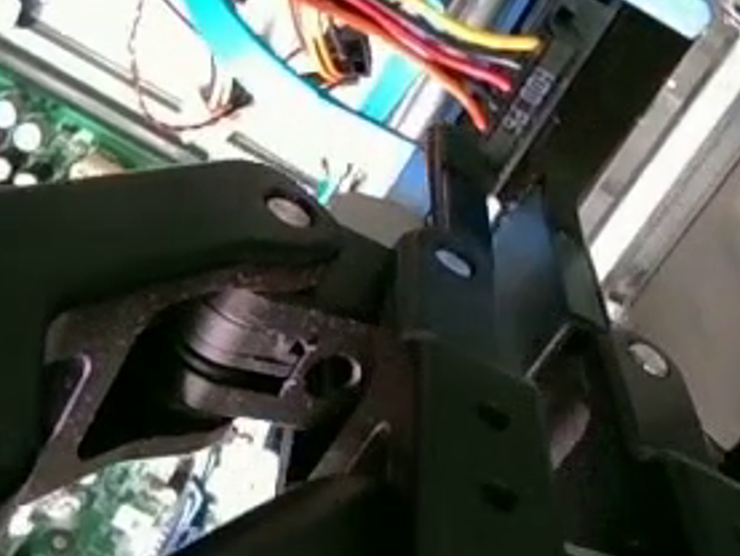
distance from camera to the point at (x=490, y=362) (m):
0.103
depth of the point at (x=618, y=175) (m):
0.177
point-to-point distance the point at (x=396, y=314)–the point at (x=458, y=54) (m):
0.070
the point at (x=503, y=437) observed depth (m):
0.091
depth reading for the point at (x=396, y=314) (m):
0.108
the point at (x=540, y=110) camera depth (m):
0.169
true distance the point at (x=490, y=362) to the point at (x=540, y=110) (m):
0.076
